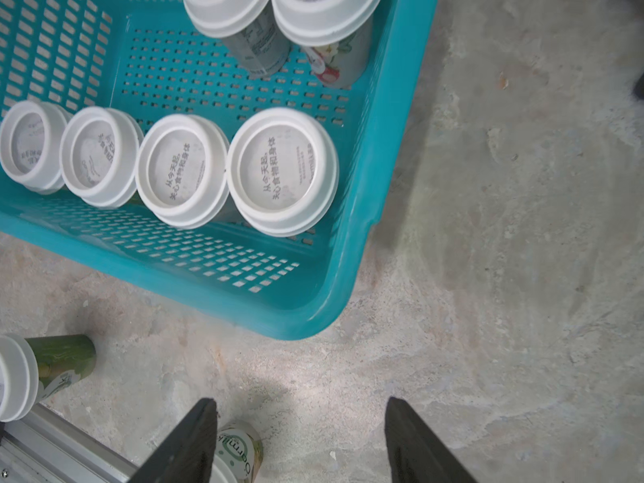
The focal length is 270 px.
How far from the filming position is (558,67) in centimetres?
21.2

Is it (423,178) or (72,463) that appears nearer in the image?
(423,178)

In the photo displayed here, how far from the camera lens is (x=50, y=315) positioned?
0.300 meters

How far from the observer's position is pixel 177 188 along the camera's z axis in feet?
0.614

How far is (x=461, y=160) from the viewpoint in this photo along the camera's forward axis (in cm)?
22.0

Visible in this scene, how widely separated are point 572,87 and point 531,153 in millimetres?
48

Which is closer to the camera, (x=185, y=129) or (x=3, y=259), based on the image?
(x=185, y=129)

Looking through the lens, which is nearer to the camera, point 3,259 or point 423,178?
point 423,178

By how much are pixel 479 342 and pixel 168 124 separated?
26.7 centimetres

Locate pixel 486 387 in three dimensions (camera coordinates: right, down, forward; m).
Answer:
(0.119, 0.100, 0.204)

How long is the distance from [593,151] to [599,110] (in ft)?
0.086

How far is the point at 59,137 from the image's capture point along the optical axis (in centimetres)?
21.2

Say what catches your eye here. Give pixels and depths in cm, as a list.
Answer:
- teal basket (385,167): 12.8 cm

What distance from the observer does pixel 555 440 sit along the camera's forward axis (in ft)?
0.634

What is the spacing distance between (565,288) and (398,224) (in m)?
0.117

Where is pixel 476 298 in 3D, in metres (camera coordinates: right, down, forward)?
(0.114, 0.041, 0.211)

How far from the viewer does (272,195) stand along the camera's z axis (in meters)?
0.173

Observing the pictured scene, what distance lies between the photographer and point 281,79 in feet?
0.855
